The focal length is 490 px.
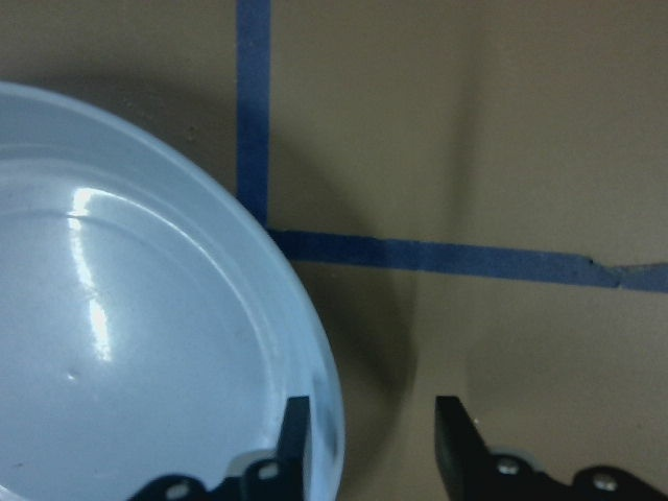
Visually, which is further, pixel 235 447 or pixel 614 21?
pixel 235 447

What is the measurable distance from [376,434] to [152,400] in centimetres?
7.9

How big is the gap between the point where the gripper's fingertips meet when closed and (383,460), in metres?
0.02

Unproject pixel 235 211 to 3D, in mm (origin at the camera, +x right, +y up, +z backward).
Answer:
(-29, 11, -139)

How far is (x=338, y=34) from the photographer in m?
0.13

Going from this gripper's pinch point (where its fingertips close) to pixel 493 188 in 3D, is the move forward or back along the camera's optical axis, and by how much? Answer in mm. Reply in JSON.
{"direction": "back", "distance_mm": 18}

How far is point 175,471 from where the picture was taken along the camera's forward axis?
17.6 cm

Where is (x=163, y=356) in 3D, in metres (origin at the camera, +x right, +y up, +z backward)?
(-0.058, -0.036, -0.164)

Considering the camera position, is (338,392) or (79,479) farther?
(79,479)

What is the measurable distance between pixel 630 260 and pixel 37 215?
18.4 cm

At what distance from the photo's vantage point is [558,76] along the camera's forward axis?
0.13 metres

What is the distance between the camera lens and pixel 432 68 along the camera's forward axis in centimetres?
13.4

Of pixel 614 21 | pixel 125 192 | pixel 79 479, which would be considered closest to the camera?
pixel 614 21

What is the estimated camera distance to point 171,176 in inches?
5.57

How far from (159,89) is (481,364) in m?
0.13

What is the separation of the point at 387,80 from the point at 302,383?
0.10 m

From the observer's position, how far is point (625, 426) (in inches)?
6.27

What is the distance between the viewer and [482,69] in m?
0.13

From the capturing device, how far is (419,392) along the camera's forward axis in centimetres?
16.3

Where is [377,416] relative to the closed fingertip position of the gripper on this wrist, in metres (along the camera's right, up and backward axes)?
(0.002, 0.000, -0.008)

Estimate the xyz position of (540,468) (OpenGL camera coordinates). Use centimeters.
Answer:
(4.8, -5.1, -11.3)

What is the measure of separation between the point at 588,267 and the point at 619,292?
0.042ft

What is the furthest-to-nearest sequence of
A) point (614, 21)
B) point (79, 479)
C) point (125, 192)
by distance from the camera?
1. point (79, 479)
2. point (125, 192)
3. point (614, 21)

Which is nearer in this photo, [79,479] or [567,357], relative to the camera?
[567,357]

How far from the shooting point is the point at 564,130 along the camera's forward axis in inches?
5.33

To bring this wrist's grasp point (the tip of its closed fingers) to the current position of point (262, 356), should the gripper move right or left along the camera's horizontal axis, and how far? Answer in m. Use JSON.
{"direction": "left", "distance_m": 0.036}

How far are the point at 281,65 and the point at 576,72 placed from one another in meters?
0.08
